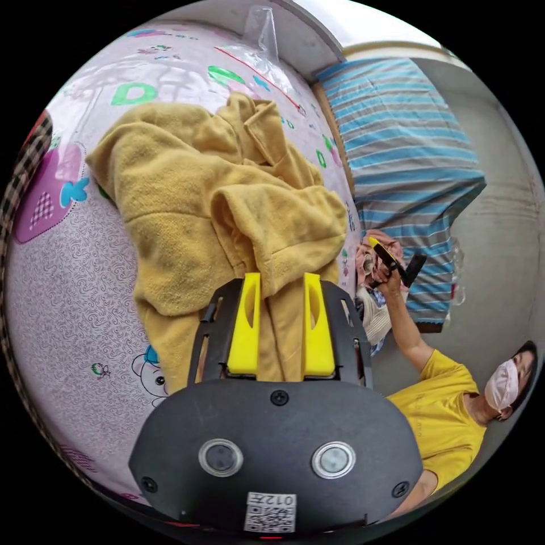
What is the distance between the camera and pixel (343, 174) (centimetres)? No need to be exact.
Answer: 88 centimetres
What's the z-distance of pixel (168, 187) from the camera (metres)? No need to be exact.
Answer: 0.12 metres
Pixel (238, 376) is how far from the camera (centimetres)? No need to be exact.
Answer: 6 centimetres
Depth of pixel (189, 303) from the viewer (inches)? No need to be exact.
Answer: 6 inches
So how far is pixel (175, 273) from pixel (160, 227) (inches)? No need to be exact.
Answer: 2 inches
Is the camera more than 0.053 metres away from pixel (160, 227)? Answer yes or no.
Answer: Yes
